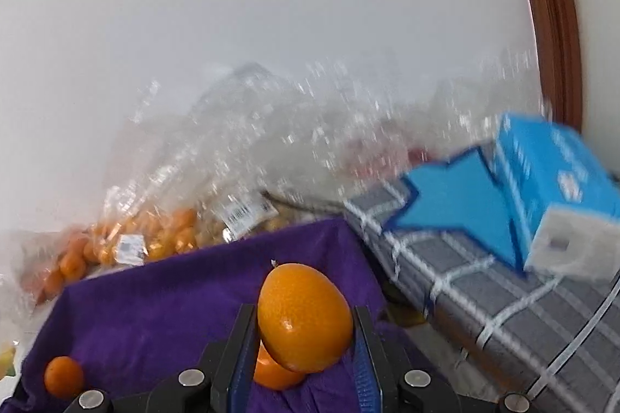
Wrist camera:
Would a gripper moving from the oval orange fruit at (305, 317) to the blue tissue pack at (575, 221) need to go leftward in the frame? No
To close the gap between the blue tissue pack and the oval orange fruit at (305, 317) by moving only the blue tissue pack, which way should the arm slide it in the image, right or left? Left
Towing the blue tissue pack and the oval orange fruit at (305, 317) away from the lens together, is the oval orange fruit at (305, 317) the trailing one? Yes
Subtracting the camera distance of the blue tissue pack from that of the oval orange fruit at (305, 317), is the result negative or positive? Negative
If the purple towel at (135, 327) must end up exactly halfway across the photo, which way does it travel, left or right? Right
